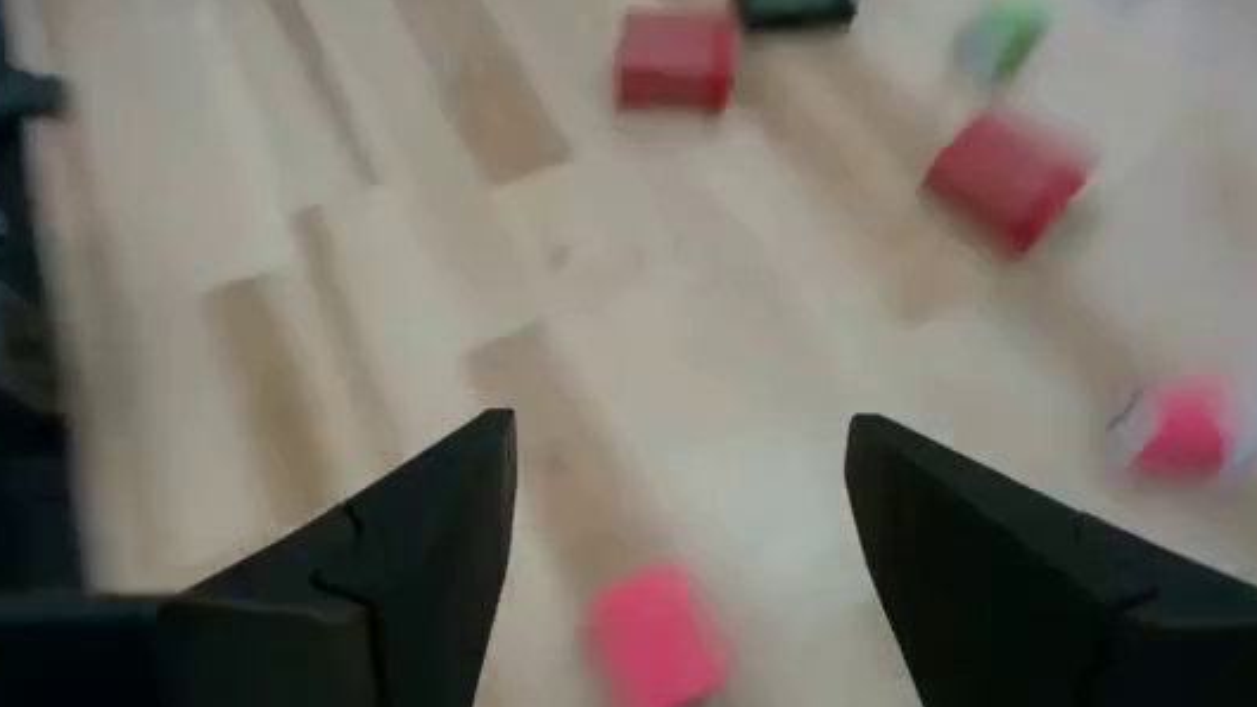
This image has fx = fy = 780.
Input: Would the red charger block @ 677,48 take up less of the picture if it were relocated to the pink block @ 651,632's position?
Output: no
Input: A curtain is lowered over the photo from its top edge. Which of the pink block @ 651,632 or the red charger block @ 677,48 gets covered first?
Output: the red charger block
